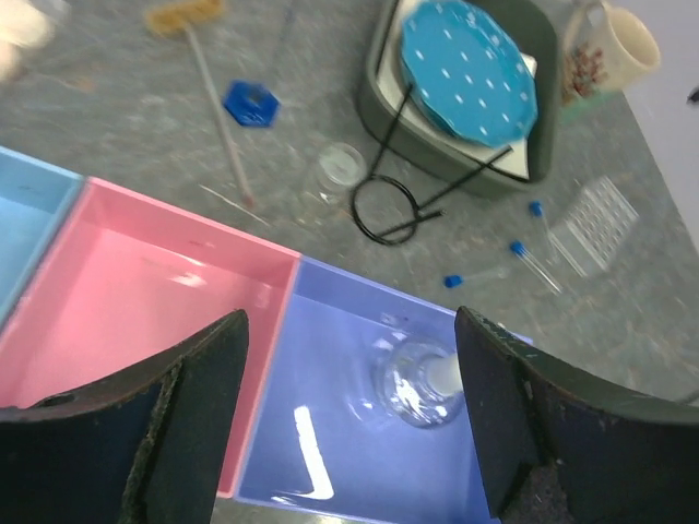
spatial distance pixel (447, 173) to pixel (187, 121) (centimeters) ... 27.7
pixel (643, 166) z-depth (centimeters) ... 71.4
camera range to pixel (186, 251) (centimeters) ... 34.9
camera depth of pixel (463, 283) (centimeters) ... 47.4
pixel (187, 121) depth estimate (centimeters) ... 40.1
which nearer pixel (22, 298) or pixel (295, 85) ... pixel (22, 298)
